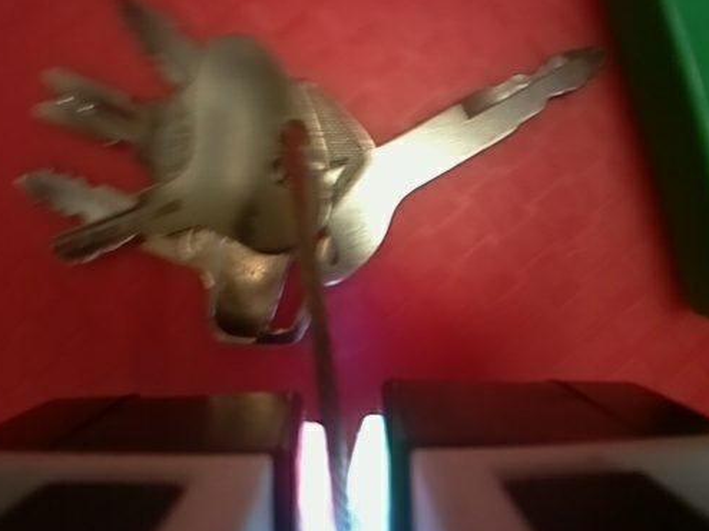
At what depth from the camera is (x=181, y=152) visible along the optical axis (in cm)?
7.7

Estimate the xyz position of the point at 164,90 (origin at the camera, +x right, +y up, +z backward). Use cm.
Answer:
(-3.3, 3.0, -7.8)

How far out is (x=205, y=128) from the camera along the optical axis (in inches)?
2.99

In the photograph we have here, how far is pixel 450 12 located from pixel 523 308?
0.177ft

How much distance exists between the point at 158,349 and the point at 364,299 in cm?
3.9

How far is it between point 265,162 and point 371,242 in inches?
0.89

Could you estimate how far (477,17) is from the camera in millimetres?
79

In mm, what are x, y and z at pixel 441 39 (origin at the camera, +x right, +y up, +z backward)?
(15, 39, -80)

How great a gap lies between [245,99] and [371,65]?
22mm

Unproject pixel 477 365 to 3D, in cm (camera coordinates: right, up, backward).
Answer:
(2.3, -1.9, -8.9)

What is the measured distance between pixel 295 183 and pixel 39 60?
0.05 m

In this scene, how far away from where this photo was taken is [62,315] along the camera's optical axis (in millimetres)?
83

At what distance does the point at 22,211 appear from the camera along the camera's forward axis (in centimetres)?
8.0

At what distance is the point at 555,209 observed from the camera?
0.09 metres

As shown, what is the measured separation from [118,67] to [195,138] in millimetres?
20

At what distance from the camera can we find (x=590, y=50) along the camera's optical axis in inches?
3.16

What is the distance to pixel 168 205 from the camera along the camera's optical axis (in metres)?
0.08

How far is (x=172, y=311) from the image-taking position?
8.4 cm
